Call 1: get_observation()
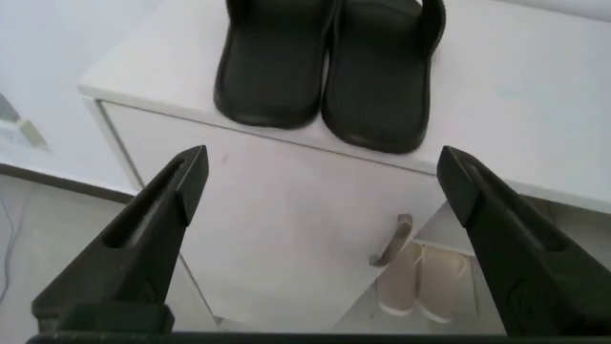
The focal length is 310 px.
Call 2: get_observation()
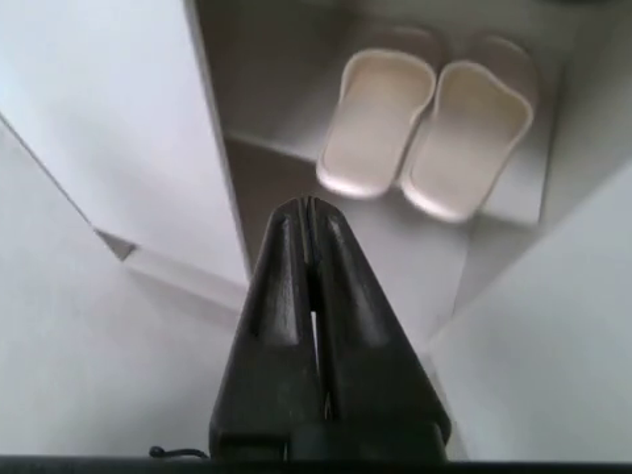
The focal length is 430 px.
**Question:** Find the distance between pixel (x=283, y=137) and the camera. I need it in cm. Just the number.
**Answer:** 46

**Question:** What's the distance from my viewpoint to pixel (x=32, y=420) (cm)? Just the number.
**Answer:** 68

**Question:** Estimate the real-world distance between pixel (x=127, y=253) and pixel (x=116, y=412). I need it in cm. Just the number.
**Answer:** 29

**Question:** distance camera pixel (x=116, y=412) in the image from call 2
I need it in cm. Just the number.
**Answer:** 68

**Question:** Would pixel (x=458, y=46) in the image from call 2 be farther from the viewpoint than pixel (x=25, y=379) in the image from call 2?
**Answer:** Nope

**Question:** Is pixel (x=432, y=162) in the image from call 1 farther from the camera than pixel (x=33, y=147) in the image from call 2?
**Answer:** Nope

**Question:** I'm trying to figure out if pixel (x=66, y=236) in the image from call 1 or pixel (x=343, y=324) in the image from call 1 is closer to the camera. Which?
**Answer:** pixel (x=343, y=324) in the image from call 1

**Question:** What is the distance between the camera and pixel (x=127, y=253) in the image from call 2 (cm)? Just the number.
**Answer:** 79

